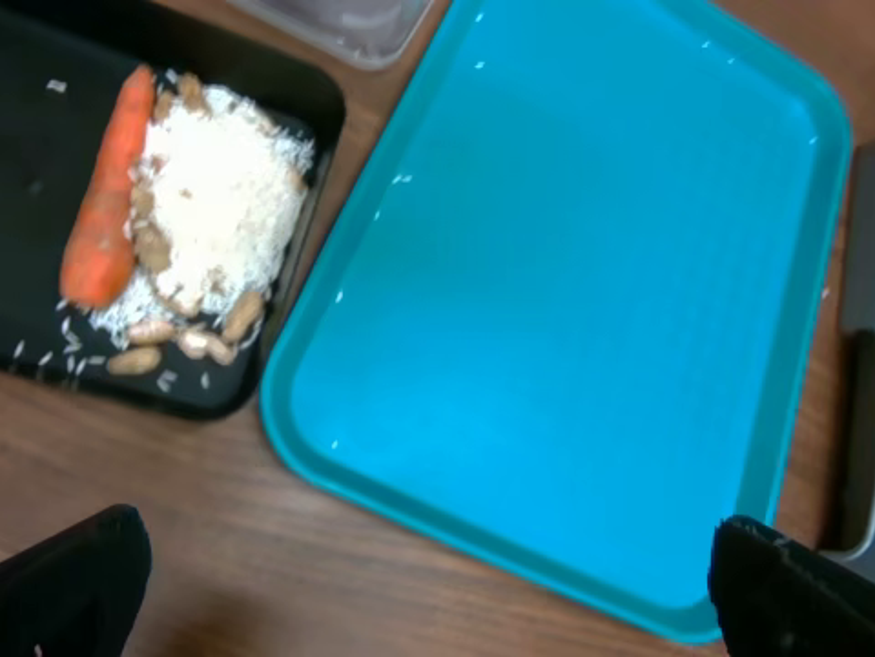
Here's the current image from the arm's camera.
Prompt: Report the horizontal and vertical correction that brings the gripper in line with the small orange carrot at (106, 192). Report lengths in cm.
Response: 14.9 cm left, then 1.0 cm up

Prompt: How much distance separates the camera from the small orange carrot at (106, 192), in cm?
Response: 27.0 cm

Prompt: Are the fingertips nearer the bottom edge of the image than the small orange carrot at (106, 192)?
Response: yes

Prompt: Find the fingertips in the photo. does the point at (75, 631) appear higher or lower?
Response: lower

